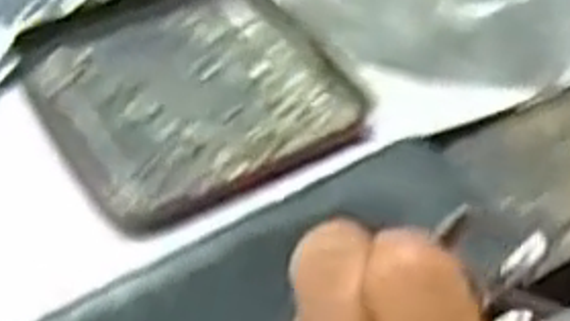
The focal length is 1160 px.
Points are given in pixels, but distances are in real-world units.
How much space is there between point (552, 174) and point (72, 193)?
0.155m

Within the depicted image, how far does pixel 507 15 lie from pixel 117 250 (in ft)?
0.506

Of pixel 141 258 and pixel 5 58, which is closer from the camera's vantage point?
pixel 141 258

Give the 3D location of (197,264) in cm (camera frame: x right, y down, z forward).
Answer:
(-2.6, 3.1, 34.4)

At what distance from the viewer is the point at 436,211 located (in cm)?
37.2

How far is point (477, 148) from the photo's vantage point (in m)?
0.385

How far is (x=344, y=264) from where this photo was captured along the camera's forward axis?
22.6 centimetres

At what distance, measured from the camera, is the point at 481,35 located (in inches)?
15.63

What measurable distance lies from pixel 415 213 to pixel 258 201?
0.161 feet

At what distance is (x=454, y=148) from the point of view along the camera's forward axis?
1.259 feet

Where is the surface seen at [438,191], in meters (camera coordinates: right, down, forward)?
(0.048, 0.009, 0.373)

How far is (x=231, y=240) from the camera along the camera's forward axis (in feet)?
1.149

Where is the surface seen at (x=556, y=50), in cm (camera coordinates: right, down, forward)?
(9.2, -3.8, 40.4)

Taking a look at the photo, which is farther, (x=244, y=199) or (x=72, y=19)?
(x=72, y=19)

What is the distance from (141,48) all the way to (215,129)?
0.157 ft

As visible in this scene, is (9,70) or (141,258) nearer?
(141,258)

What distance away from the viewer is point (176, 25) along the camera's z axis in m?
0.428

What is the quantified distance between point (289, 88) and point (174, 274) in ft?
0.303

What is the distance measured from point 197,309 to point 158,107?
0.089 metres

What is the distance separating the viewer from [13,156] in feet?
1.251

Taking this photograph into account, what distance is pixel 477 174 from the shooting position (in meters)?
0.380
